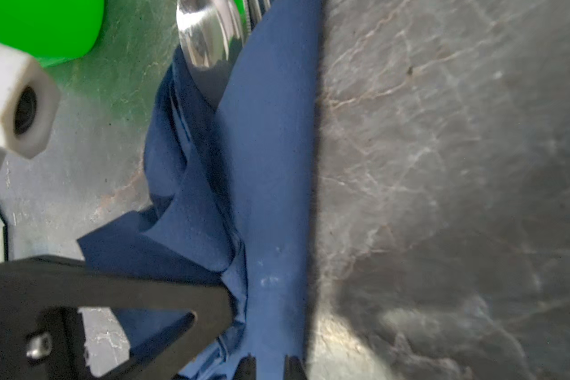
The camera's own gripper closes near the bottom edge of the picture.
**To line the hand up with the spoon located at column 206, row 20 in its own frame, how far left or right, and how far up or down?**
2.4 centimeters left, 9.4 centimeters up.

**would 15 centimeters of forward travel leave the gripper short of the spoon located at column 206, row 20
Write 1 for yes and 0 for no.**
0

